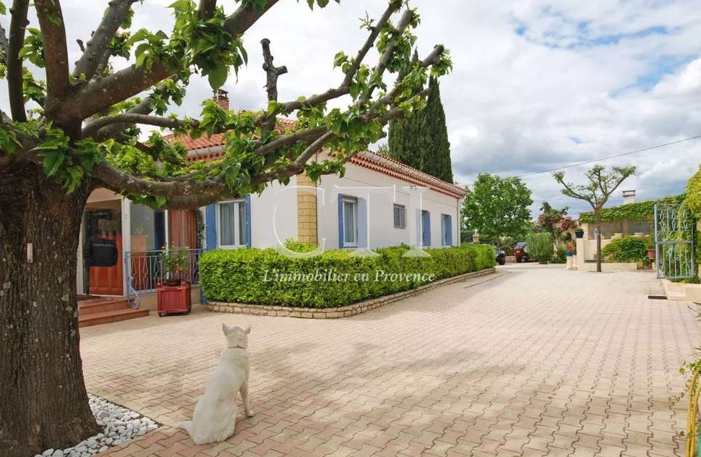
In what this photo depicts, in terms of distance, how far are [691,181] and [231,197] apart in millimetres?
10289

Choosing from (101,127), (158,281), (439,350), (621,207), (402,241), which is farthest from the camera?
(621,207)

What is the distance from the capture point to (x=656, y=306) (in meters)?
10.0

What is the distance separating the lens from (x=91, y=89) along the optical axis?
3.22 metres

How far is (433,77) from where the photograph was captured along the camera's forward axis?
5019 mm

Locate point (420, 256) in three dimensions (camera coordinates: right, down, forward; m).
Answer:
(2.26, 0.90, 13.63)

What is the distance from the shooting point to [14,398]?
3.45 metres

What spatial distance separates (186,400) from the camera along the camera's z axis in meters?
4.59

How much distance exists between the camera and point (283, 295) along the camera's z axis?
379 inches

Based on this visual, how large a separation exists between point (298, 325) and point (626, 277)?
1544cm

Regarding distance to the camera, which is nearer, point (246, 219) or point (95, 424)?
point (95, 424)

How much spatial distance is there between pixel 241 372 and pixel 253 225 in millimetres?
7472

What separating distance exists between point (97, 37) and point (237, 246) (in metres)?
8.23

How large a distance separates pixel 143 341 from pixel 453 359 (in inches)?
212

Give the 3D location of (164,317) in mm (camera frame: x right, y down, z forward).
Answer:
(-4406, 2095, 9967)

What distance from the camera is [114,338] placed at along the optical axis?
790 cm

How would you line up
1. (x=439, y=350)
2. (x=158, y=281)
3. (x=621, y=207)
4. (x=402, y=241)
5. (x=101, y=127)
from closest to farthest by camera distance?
(x=101, y=127), (x=439, y=350), (x=158, y=281), (x=402, y=241), (x=621, y=207)

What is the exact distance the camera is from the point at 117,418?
4.14m

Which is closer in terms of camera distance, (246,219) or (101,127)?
(101,127)

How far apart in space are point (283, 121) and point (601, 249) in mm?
20190

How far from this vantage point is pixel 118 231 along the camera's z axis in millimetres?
11279

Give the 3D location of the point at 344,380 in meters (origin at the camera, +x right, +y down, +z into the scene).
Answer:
(-0.08, 1.84, 5.11)

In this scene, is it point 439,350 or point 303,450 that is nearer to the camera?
point 303,450
